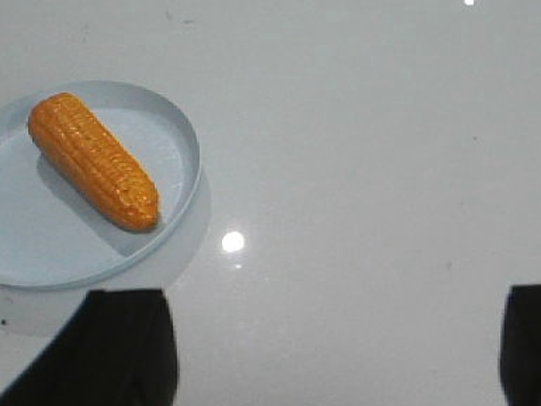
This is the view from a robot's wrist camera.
[request] How broad is the corn at 77,143? In mm, please. Return JSON.
[reply] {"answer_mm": 41}
[request] What's the distance to the plate at 11,221 from the camera position? In mm, please. Return JSON.
[reply] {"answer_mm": 489}
[request] Tell me how far into the scene the corn at 77,143 sits, measured from the camera. In mm, please. Return JSON.
[reply] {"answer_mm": 481}
